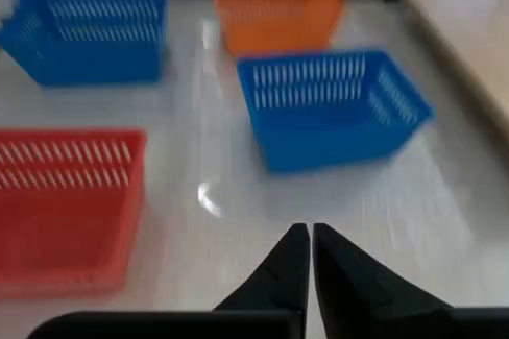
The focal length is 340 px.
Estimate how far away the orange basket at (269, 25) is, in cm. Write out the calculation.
Real size ~ 13.4 cm
Opposite edges: (223, 28), (334, 28)
Size in the image = 334 - 223 = 111 px
Distance from the camera = focal length * real size / size in the image = 340 * 13.4 / 111 = 41.0 cm
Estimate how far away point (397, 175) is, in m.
0.310
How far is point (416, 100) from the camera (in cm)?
29.5
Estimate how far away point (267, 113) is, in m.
0.353
